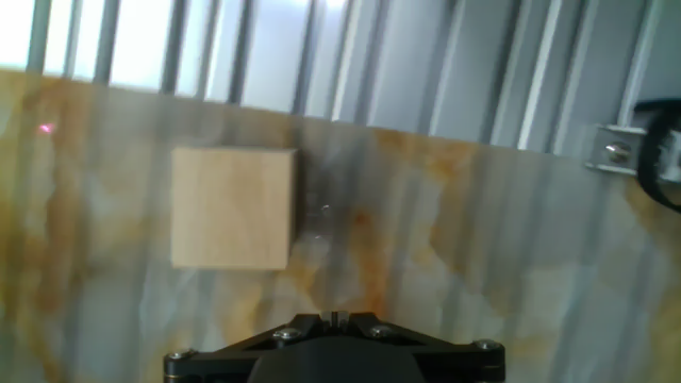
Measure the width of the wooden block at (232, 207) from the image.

5.6 centimetres

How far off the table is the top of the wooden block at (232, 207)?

6.8 centimetres

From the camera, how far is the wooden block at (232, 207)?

22.7 centimetres

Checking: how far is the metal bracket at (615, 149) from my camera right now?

29.5 centimetres

